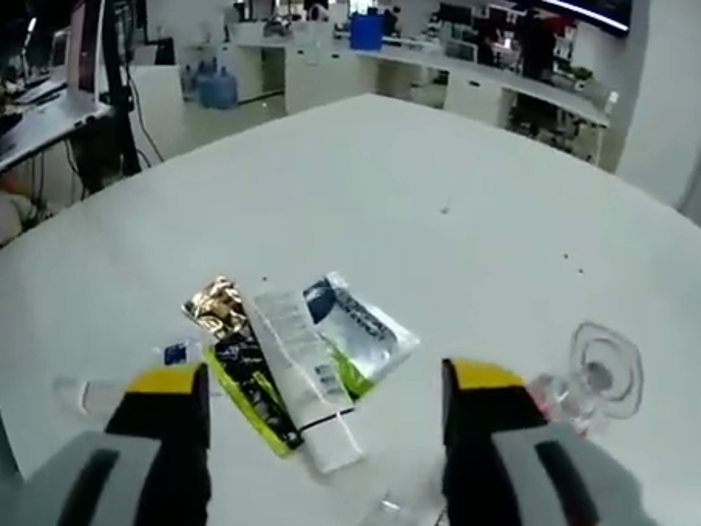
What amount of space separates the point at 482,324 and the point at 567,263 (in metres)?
0.200

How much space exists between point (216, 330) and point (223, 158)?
0.395m

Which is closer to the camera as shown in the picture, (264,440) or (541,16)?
(264,440)

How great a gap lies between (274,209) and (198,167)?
0.694ft

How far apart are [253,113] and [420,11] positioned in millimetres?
3881

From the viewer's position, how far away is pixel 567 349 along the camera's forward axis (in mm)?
281

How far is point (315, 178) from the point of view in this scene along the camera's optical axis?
50.7 cm

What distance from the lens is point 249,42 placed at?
2.800m

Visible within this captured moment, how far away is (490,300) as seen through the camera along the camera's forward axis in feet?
1.093

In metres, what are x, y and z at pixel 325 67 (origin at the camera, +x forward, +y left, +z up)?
(2.385, 0.195, 1.660)

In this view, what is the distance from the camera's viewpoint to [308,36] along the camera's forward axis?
244.1 centimetres

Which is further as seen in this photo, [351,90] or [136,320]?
[351,90]

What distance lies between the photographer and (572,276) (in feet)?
1.199

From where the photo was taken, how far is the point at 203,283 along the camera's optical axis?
32.0 cm

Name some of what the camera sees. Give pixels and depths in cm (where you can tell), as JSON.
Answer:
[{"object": "round clear jar", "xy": [601, 372]}, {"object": "white tube", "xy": [297, 377], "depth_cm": 22.2}]

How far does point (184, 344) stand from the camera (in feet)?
0.851

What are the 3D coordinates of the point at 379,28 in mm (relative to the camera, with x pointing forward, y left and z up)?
(2257, -291, 2007)

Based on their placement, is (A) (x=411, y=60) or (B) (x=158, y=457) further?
(A) (x=411, y=60)
